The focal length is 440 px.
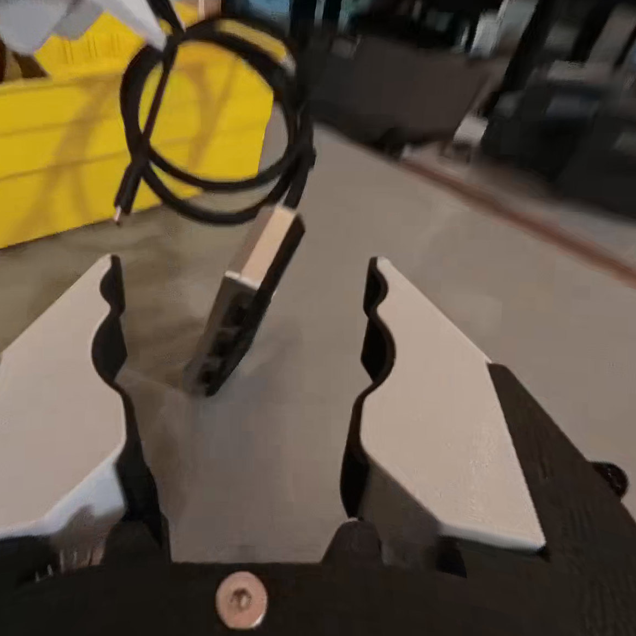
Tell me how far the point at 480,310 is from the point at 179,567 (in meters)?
0.262

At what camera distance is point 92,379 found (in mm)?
80

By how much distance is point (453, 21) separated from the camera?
216.5 cm

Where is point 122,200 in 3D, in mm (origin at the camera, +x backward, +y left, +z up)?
(-194, 94, 56)

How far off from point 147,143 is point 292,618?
0.213 meters

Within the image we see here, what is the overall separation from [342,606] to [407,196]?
36.1cm

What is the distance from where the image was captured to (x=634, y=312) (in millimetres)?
311

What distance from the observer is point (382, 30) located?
7.502 feet

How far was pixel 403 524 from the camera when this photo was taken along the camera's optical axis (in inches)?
2.82

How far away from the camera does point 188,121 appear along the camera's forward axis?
0.919 feet

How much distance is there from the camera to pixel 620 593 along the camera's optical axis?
0.063 metres

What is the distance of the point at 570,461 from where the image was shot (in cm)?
7.9

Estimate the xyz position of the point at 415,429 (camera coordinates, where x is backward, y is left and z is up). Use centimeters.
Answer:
(-8.0, -1.5, -1.9)

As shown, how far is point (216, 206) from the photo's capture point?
32.8 centimetres

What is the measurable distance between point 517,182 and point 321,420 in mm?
326

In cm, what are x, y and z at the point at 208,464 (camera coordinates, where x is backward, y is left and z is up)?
(-18.6, 4.8, -6.2)
